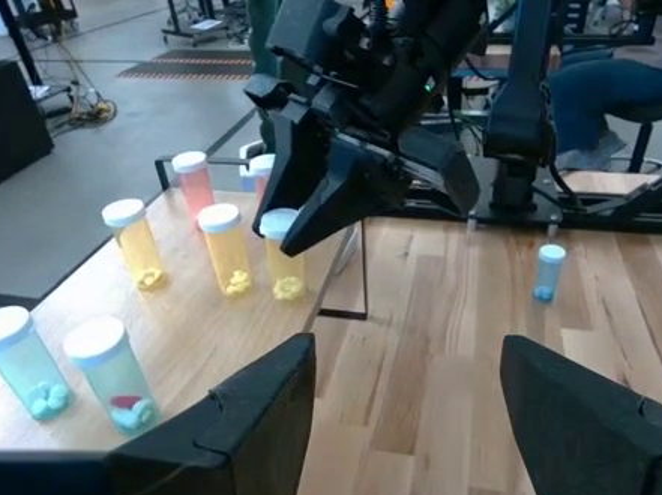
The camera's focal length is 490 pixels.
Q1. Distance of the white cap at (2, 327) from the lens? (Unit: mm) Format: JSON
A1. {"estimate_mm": 232}

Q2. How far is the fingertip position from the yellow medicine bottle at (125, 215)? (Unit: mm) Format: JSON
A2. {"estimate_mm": 281}

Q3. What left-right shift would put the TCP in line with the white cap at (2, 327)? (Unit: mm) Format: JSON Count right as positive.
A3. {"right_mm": -190}

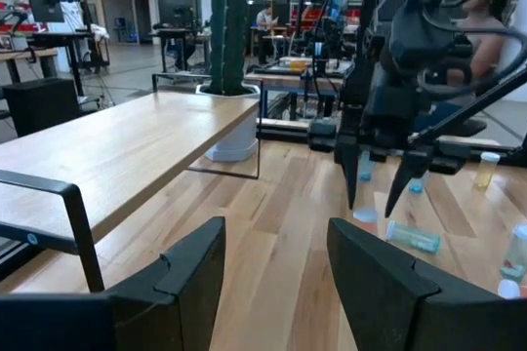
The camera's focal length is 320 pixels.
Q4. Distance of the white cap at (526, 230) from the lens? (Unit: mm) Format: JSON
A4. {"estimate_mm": 343}

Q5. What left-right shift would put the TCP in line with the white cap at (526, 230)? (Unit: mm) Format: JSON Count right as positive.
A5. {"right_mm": 288}

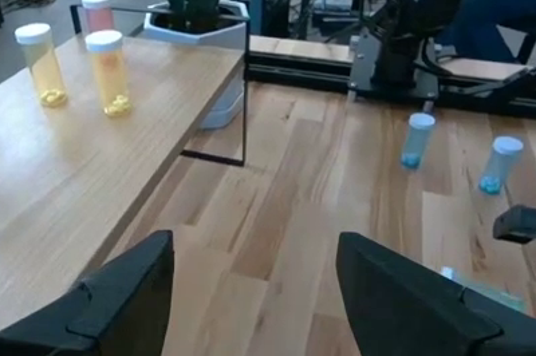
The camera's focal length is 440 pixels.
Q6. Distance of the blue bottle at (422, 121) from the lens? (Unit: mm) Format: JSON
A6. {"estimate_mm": 490}

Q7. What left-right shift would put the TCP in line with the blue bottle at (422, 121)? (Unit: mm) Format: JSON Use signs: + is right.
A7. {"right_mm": 213}

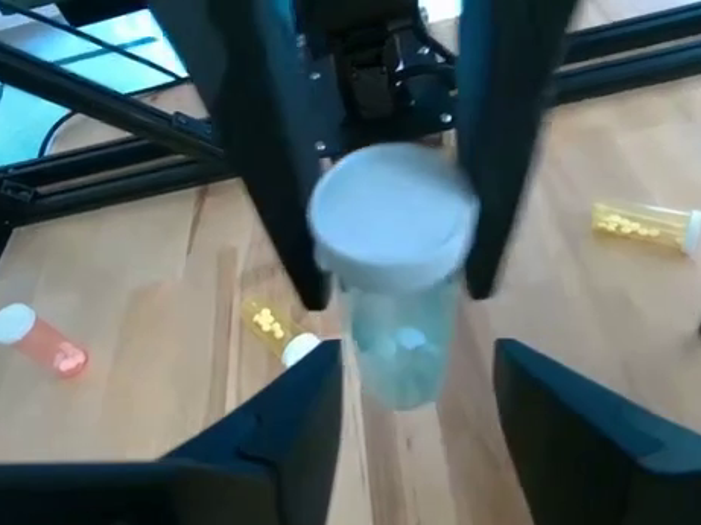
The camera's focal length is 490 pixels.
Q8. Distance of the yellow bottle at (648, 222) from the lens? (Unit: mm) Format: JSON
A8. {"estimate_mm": 333}

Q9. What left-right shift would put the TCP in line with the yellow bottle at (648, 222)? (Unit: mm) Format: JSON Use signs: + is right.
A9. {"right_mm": 172}

